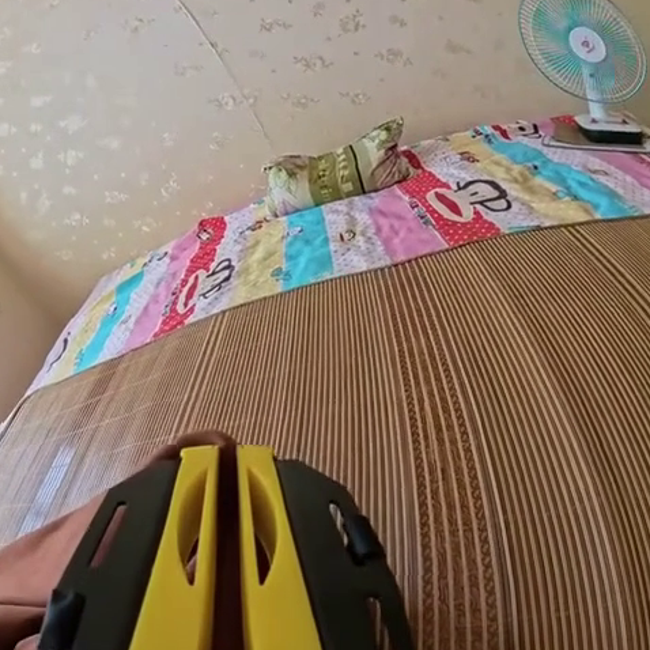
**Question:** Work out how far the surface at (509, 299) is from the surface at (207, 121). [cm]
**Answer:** 132.7 cm

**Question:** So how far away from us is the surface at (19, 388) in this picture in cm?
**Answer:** 146.8 cm

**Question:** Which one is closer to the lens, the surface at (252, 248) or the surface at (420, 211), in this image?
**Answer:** the surface at (420, 211)

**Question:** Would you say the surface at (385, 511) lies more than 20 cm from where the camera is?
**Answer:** yes

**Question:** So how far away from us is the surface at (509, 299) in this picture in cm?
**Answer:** 59.0 cm

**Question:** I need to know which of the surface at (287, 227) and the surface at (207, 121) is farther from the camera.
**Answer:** the surface at (207, 121)

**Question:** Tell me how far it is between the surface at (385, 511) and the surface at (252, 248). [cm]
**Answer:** 94.7 cm

